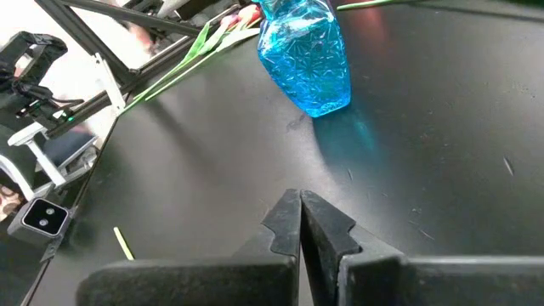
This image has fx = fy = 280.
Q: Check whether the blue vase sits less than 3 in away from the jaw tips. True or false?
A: False.
